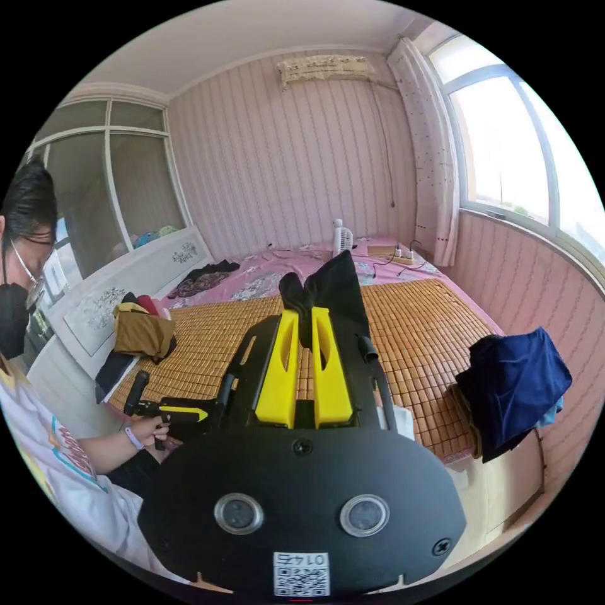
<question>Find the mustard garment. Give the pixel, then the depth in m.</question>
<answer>(x=142, y=330), 0.71 meters</answer>
